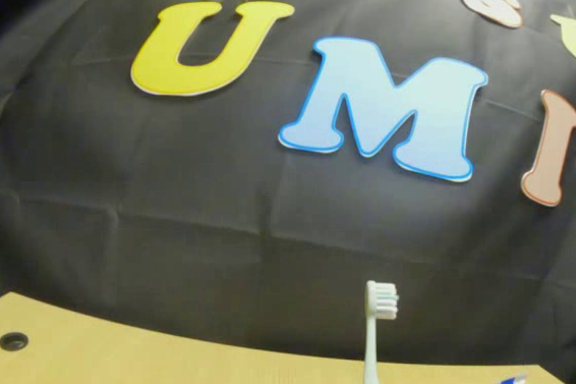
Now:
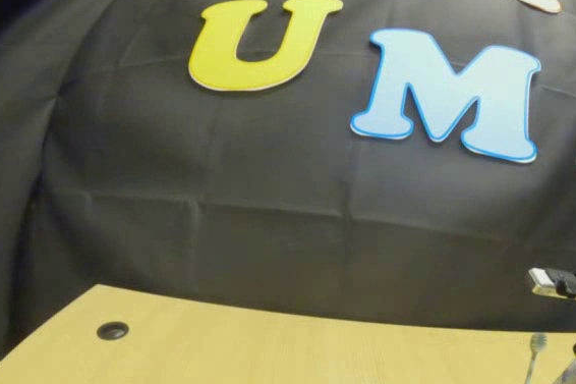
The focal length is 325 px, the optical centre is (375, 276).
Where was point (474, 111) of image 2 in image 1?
[410, 125]
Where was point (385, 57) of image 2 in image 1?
[324, 66]
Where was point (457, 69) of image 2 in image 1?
[397, 81]
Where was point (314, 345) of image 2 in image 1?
[218, 372]
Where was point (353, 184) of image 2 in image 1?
[273, 199]
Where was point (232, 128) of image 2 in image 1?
[159, 134]
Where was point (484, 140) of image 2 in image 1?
[417, 156]
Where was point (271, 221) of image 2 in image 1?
[185, 235]
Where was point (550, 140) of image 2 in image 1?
[488, 158]
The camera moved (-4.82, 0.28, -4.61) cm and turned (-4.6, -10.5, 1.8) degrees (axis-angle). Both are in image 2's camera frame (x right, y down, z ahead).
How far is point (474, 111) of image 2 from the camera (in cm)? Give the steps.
Same point in image 1: (410, 125)
Lens distortion: too large to triangulate
Estimated depth ≈ 60.8 cm
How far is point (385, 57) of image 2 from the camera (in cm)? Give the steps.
Same point in image 1: (324, 66)
Lens distortion: too large to triangulate
Estimated depth ≈ 56.4 cm
